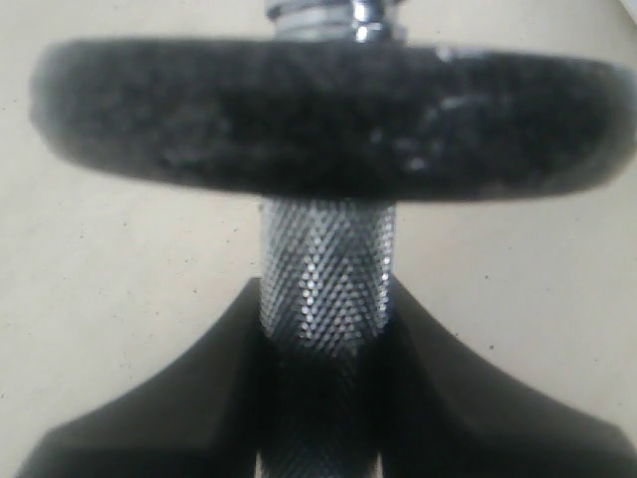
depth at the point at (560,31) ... 23.8 cm
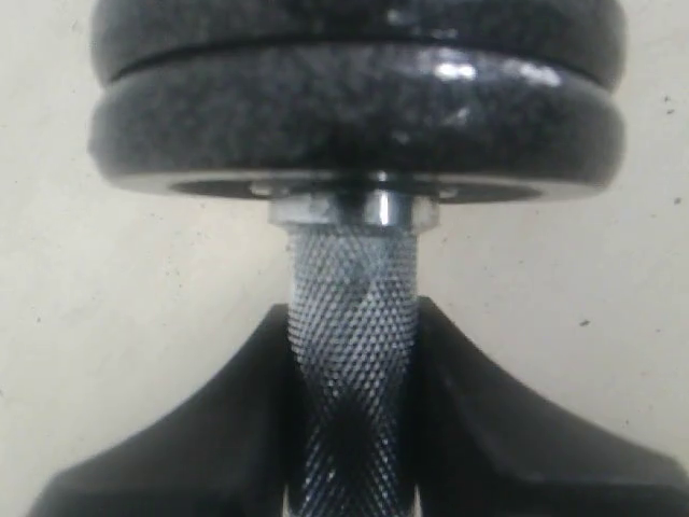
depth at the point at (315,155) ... 6.7 cm
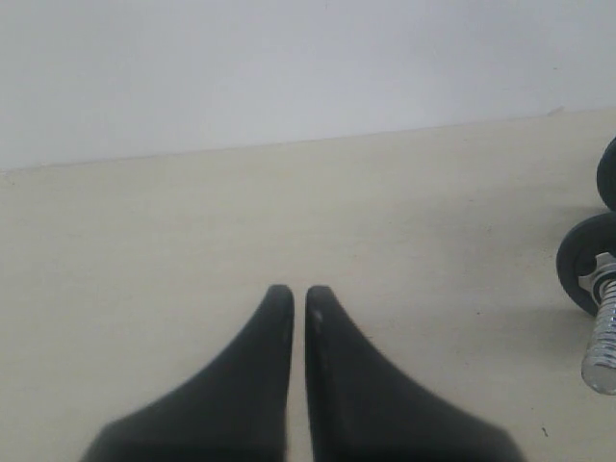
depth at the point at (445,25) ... 60.4 cm
